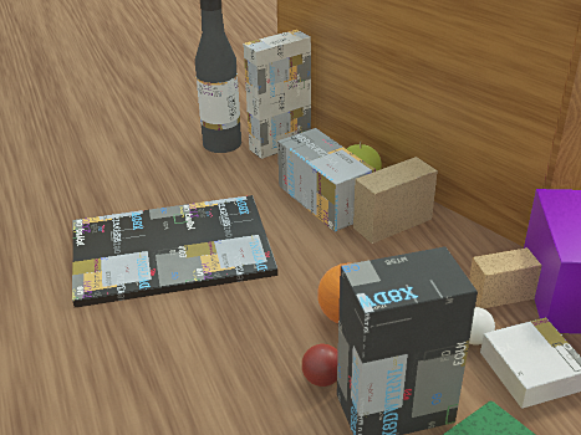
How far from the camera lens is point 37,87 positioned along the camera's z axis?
1358mm

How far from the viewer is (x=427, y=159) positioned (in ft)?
3.353

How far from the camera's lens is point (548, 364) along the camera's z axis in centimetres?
75.1

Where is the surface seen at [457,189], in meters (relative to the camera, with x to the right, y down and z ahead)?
(0.219, -0.037, 1.003)

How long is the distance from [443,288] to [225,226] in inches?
16.13

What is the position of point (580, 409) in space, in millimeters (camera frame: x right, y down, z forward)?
(285, 189, 742)

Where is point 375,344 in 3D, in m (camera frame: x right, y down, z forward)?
(0.071, 0.107, 0.638)

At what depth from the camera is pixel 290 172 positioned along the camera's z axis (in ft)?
3.404

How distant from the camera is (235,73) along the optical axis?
3.637ft

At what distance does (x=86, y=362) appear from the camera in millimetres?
807

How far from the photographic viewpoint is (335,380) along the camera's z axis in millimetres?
757

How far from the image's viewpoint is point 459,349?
670 mm

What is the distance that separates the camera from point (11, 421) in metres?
0.742
